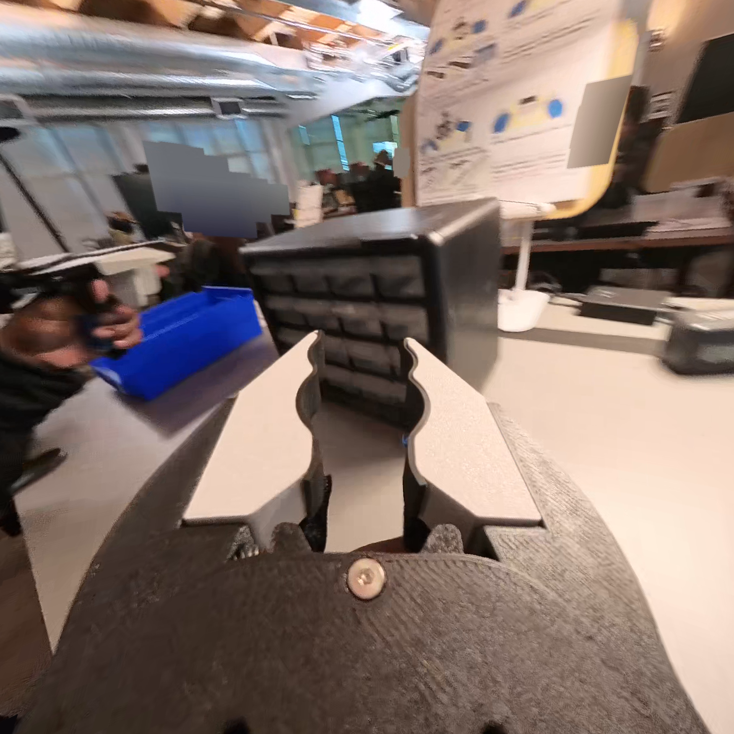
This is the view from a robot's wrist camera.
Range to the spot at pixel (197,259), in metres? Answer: ~2.006 metres.
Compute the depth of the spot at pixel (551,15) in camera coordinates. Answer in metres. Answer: ~0.423 metres.
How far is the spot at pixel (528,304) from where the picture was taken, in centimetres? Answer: ~55.9 centimetres.
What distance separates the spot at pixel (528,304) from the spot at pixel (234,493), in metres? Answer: ~0.605 metres.
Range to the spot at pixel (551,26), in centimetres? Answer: ~42.3 centimetres.
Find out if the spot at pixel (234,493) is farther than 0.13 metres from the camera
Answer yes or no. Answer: No.
